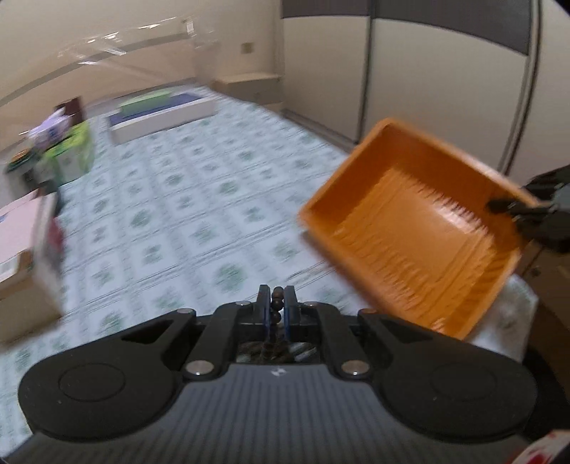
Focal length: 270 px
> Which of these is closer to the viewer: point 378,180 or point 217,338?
point 217,338
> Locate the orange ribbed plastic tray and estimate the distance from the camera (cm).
410,228, 35 cm
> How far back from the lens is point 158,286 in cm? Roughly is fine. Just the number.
32
